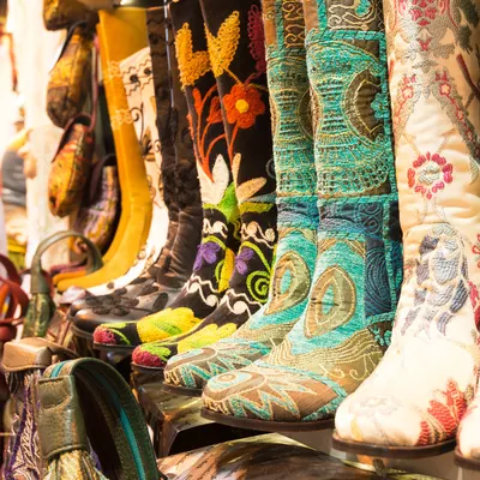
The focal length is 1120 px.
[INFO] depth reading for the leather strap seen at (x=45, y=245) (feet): 5.4
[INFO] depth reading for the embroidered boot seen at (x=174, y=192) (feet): 4.9
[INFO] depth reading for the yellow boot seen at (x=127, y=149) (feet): 5.6
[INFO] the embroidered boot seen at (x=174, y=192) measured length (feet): 1.3
